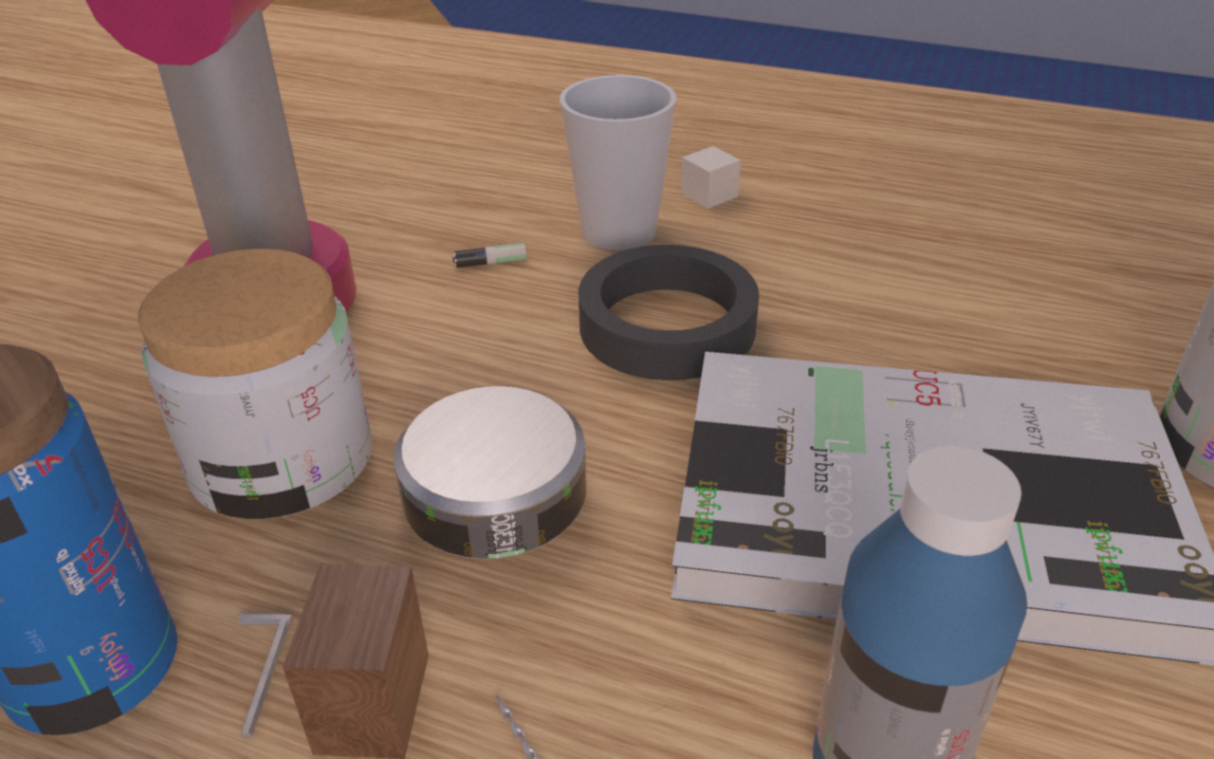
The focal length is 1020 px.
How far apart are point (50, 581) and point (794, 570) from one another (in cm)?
26.8

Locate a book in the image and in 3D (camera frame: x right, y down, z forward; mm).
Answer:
[849, 458], at (110, 36, 462)

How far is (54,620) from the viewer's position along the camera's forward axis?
1.120 ft

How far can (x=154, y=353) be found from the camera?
41.9 centimetres

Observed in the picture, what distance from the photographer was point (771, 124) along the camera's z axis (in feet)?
2.61

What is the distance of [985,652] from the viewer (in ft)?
0.94

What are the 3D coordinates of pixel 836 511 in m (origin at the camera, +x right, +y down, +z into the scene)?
(0.098, 0.056, 0.436)

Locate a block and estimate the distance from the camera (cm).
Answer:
(358, 660), 34.1 cm

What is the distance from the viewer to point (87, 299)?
0.61m

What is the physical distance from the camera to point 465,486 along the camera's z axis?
1.415 feet

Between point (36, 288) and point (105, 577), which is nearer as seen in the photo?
point (105, 577)

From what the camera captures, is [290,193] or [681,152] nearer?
[290,193]

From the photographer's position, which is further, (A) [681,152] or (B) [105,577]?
(A) [681,152]

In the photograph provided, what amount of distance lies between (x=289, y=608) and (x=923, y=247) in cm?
43.8

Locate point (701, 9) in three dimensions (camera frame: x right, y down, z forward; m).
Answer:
(0.282, -1.105, 3.055)

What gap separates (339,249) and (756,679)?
13.51 inches

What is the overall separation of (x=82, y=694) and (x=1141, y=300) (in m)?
0.57

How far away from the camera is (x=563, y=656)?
405mm

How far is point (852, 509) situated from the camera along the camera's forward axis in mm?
437
